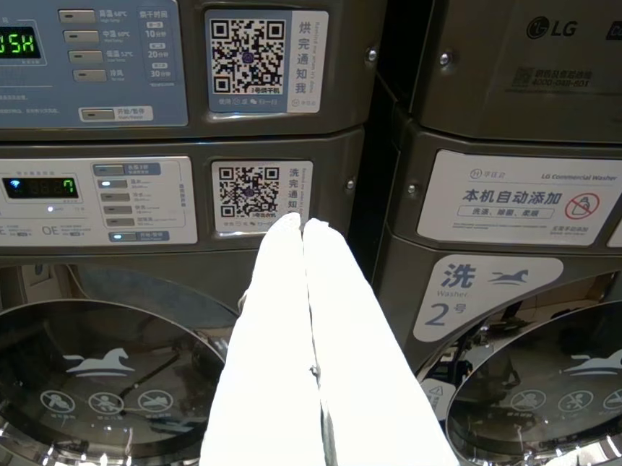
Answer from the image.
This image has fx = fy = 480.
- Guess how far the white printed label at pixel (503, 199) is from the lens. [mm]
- 491 mm
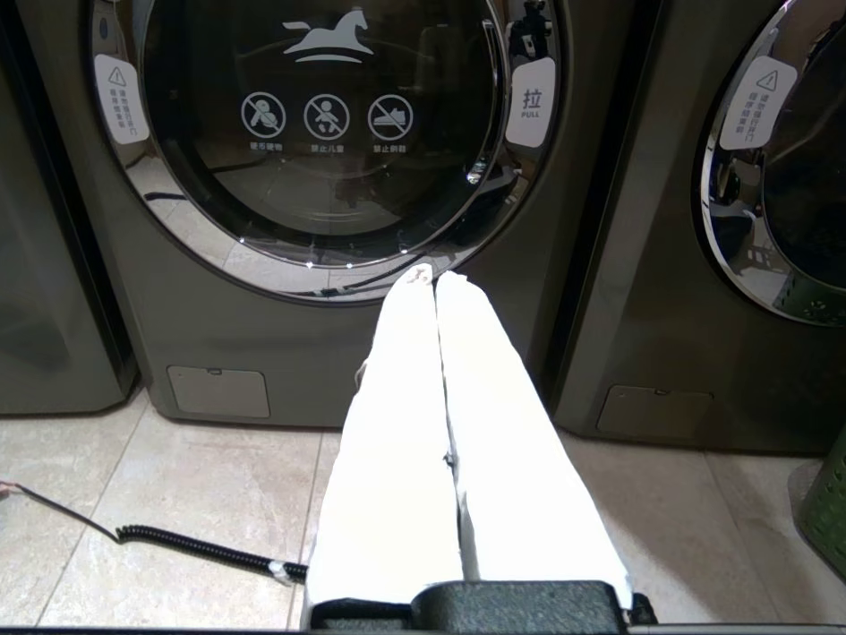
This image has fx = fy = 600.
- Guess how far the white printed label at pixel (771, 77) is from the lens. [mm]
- 626 mm
